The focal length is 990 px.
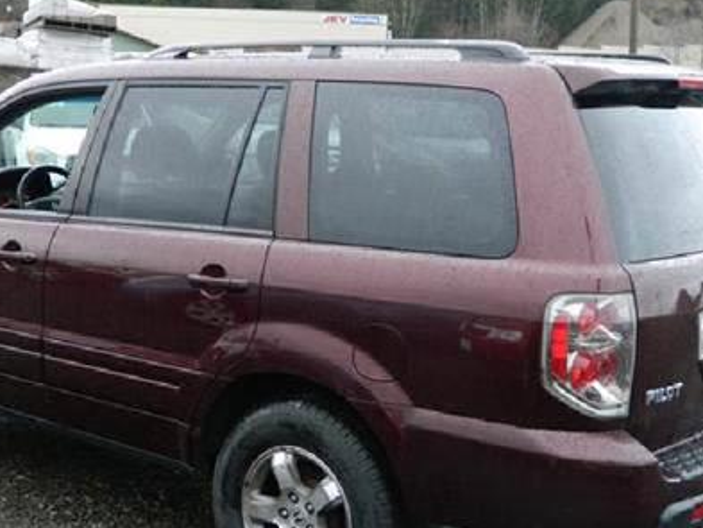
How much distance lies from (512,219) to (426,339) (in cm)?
40

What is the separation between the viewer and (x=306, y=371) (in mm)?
2902

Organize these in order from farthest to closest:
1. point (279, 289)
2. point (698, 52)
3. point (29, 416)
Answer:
point (698, 52) → point (29, 416) → point (279, 289)

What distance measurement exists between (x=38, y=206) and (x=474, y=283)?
2069 mm

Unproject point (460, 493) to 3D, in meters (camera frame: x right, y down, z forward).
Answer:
(0.30, 0.62, 2.68)

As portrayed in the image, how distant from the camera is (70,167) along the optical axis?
3757mm

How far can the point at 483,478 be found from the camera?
2634 millimetres

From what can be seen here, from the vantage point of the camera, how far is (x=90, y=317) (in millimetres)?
3489

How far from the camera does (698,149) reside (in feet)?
10.3

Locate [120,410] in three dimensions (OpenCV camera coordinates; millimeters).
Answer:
(-822, 522, 3474)

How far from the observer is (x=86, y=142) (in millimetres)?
3679

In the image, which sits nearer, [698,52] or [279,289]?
[279,289]

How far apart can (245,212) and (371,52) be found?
0.65m

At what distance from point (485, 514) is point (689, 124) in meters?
1.40

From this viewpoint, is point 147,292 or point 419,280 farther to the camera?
point 147,292

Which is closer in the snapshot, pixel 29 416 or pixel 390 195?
pixel 390 195

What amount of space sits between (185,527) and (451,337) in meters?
1.70

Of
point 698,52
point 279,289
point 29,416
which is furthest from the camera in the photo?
point 698,52

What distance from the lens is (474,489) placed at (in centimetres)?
266

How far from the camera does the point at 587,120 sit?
2.74 meters

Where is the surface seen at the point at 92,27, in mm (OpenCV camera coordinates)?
(-4955, -4509, 18686)

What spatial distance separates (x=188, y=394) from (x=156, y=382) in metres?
0.16

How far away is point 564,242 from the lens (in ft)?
8.44
